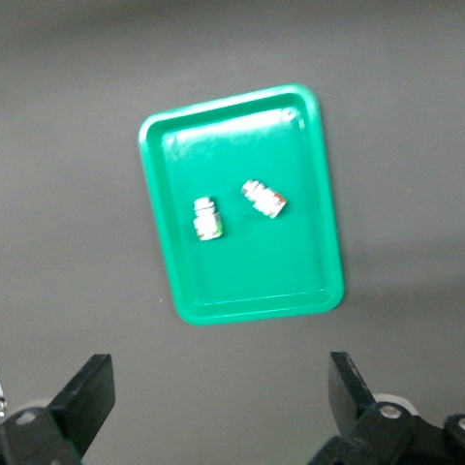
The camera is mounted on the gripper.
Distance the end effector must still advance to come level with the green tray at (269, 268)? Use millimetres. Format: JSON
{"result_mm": 428}
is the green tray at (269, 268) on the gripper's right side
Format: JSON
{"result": true}
